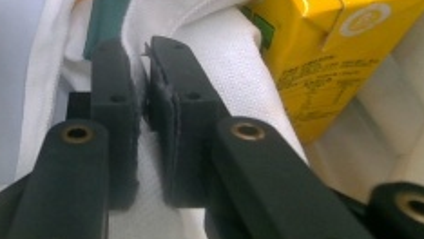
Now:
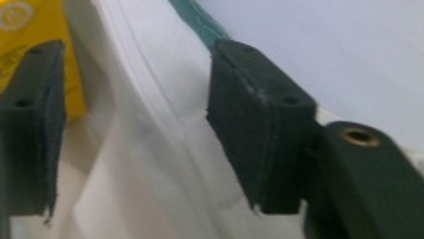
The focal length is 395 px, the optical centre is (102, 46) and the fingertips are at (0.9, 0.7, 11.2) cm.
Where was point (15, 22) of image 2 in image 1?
[358, 27]
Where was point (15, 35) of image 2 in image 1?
[343, 42]
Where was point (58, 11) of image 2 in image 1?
[406, 23]
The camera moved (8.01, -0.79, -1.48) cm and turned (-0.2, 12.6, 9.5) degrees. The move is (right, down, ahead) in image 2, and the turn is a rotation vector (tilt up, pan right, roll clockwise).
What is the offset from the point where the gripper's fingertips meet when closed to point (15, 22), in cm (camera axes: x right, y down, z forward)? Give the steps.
In image 1: (358, 27)
Lens distortion: small
Corrected for the turn = (358, 27) rotated by (0.2, -12.6, -9.5) degrees = (243, -3)
Shift in x = 243 - 15 = 228 px
Pixels from centre = 243 - 102 = 141 px
Depth = (focal length * move right - pixels from centre * move ahead) / shift = (395 * 8.01 - 141 * (-1.48)) / 228 = (3163.95 - (-208.68)) / 228 = 3372.63 / 228 = 14.8 cm
Right of the camera = (x - centre x) * depth / focal length = (15 - 102) * 14.8 / 395 = -3.3 cm
Down from the camera = (y - centre y) * depth / focal length = (22 - 46) * 14.8 / 395 = -0.9 cm
From the fingertips = (right, down, depth) - fingertips = (-3.3, -0.9, 14.8) - (0.9, 0.7, 11.2) = (-4.2, -1.6, 3.6) cm
If I closed now, would that point be between the fingertips? no
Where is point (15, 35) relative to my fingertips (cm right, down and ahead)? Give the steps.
In image 1: (343, 42)
Lens distortion: small
Corrected for the turn = (343, 42) rotated by (0.2, -12.6, -9.5) degrees = (233, 12)
Shift in x = 233 - 15 = 218 px
Pixels from centre = 233 - 102 = 131 px
Depth = (focal length * move right - pixels from centre * move ahead) / shift = (395 * 8.01 - 131 * (-1.48)) / 218 = (3163.95 - (-193.88)) / 218 = 3357.83 / 218 = 15.4 cm
Right of the camera = (x - centre x) * depth / focal length = (15 - 102) * 15.4 / 395 = -3.4 cm
Down from the camera = (y - centre y) * depth / focal length = (35 - 46) * 15.4 / 395 = -0.4 cm
From the fingertips = (right, down, depth) - fingertips = (-3.4, -0.4, 15.4) - (0.9, 0.7, 11.2) = (-4.3, -1.1, 4.2) cm
If I closed now, would that point be between the fingertips? no
